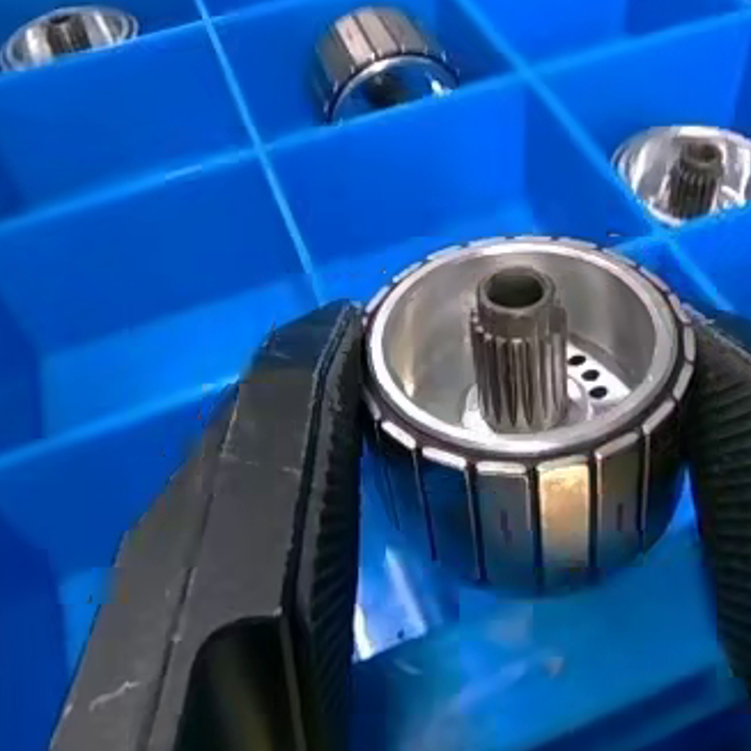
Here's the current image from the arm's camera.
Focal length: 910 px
Q1. Test: the small shiny ribbed metal roller located at x=527, y=357 width greater than 1.8 cm?
A1. Yes.

